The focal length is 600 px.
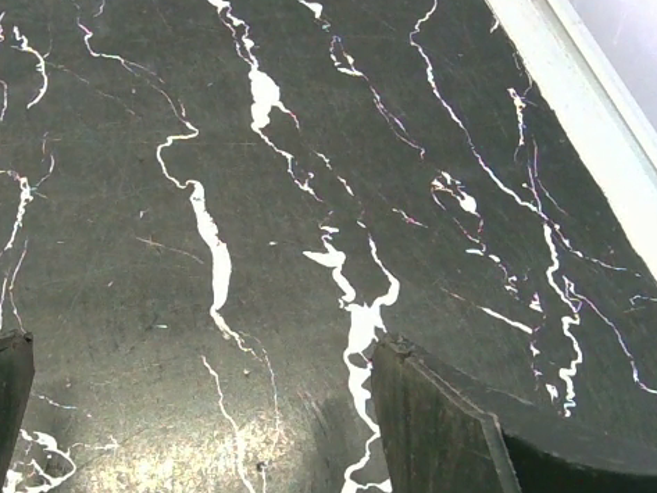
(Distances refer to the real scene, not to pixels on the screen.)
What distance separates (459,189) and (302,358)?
0.088m

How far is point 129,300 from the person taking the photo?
0.182 meters

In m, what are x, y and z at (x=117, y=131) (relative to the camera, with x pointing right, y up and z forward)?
(-0.076, 0.042, 0.210)

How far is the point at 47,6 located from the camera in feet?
0.752

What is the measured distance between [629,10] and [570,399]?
0.615 feet

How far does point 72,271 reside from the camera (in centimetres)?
18.2

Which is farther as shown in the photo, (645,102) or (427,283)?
(645,102)

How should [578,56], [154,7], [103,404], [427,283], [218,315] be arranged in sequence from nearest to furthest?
[103,404], [218,315], [427,283], [154,7], [578,56]

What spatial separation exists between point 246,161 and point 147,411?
9.4 cm

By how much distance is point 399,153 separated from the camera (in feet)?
0.759

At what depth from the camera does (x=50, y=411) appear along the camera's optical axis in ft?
0.531

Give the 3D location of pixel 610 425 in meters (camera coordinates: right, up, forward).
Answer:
(0.086, -0.056, 0.200)

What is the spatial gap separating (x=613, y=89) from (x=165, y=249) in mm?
211

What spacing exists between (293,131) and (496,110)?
8.2cm

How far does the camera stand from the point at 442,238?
0.218m

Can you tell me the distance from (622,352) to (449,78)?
0.393 feet

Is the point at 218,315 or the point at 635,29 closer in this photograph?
the point at 218,315

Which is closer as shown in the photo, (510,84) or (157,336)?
(157,336)

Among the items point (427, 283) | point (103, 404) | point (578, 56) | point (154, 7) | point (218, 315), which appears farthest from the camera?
point (578, 56)

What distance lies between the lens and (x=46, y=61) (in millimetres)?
217

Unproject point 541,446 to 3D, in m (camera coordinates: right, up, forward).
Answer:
(0.027, -0.026, 0.081)

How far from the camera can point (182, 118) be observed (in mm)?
218

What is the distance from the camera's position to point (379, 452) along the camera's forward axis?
179mm
